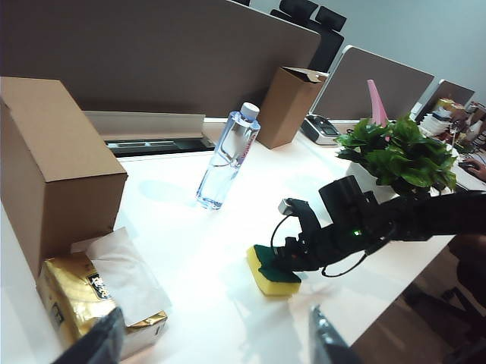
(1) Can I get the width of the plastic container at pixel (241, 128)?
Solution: 60mm.
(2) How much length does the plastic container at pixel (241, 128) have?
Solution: 236mm.
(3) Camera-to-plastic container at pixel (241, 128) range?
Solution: 622mm.
